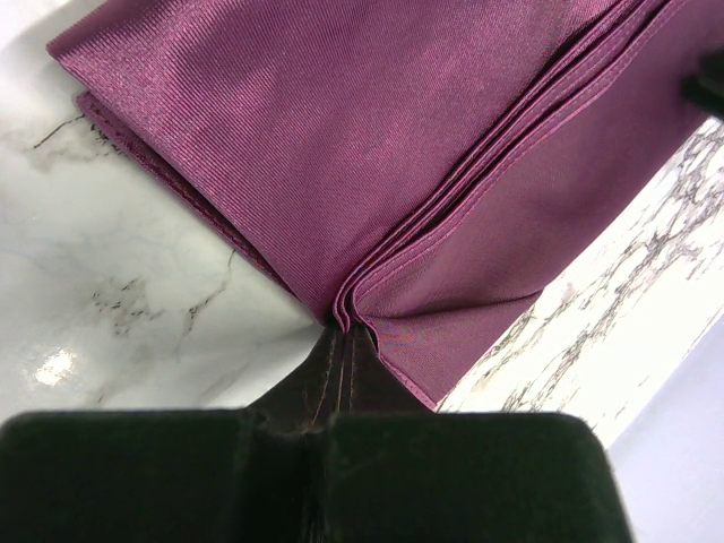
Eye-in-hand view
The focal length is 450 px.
Can you tell how far the surface at <373, 134> is from the camera? -> 127 millimetres
Between the surface at <117, 310> and the surface at <163, 252>, how far is it? -> 18 millimetres
Measure the surface at <373, 317> to the surface at <508, 57>, straight line. -> 97 millimetres
